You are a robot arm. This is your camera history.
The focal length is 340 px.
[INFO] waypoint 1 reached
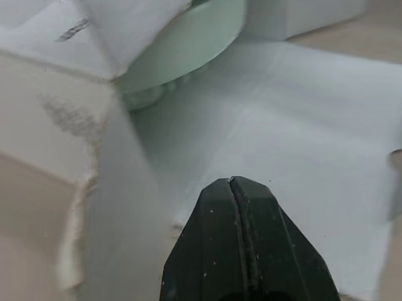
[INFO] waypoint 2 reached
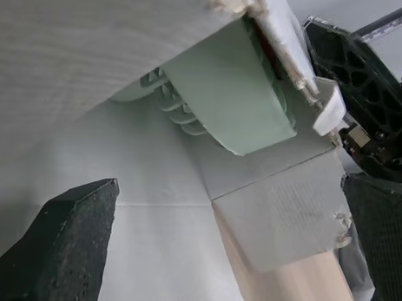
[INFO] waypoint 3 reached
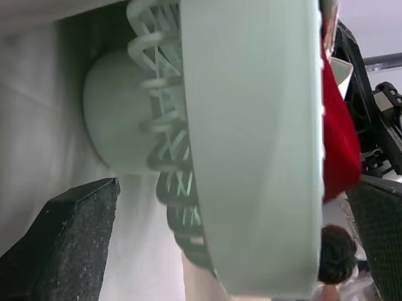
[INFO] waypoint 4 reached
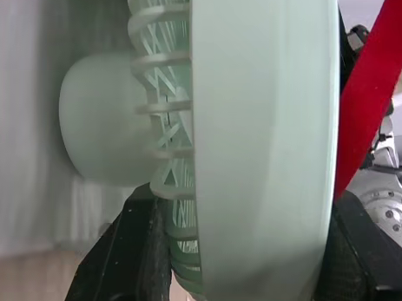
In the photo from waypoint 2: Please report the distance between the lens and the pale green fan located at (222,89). 4.1 in or so.
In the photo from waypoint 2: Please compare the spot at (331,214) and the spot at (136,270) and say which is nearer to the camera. Pretty sure it's the spot at (136,270).
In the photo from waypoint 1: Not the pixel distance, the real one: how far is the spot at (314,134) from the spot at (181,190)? About 2.9 in, straight-line.
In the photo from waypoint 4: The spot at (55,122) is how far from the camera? Its depth is about 4.9 in.
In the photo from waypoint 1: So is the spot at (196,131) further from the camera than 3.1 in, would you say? yes
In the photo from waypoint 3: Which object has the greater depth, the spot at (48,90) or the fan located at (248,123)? I'd go with the spot at (48,90).
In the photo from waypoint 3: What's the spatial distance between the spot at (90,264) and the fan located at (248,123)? Looks like 1.9 in.
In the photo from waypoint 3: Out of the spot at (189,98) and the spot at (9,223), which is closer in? The spot at (189,98) is closer to the camera.
